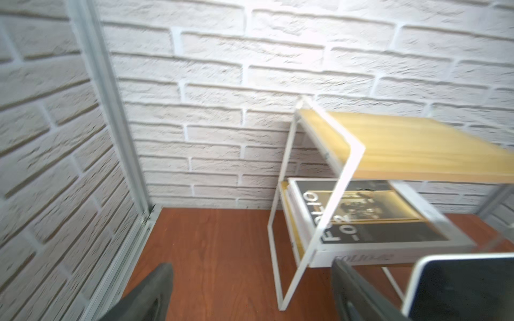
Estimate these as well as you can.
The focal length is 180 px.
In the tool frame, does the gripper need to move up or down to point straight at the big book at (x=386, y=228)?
down
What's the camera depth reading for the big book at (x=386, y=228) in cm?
29.7 cm
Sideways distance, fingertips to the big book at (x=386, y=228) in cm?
22.0 cm to the right
